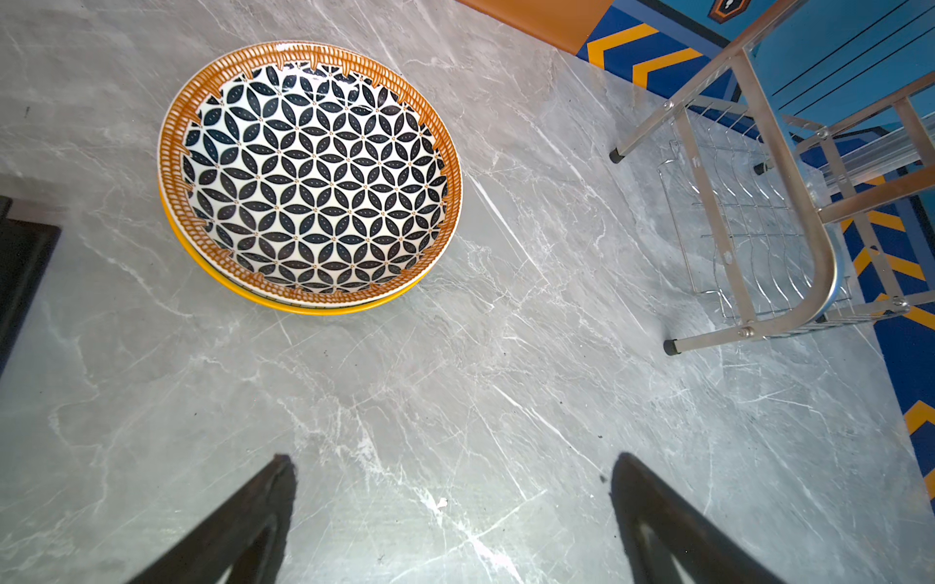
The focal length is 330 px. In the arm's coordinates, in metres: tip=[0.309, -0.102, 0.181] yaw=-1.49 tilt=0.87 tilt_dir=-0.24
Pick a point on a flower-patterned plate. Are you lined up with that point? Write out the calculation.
Flower-patterned plate: at (309, 169)
Where the gripper would land if it went straight down: (378, 434)
Offset right in the picture: about -0.072 m
Offset up in the picture: about 0.189 m
Picture right, in the arm's axes = (cos(yaw), sin(yaw)) = (cos(-1.49), sin(-1.49)) = (0.081, -0.997)
Picture up, in the arm's axes = (-sin(yaw), cos(yaw)) = (0.997, 0.081)
Move = offset right * picture right + offset up * picture up = -0.072 * (0.081, -0.997) + 0.189 * (0.997, 0.081) = (0.183, 0.087) m
New position = tip + move = (0.309, -0.102) + (0.183, 0.087) = (0.492, -0.015) m
Length of the move = sqrt(0.183^2 + 0.087^2) = 0.203 m
Lined up (within 0.02 m)? 0.203 >= 0.02, so no
